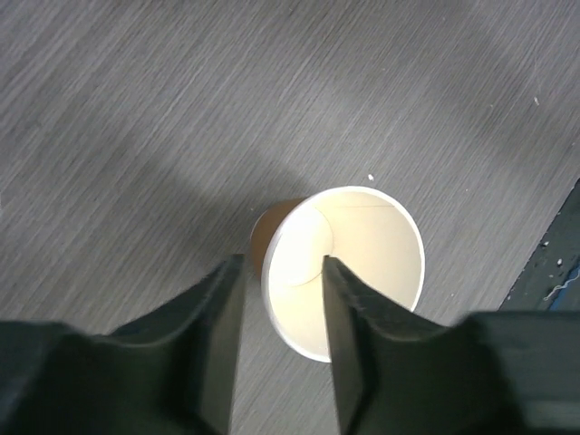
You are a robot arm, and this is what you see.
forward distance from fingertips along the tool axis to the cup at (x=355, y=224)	5.8cm
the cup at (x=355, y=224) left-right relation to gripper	right
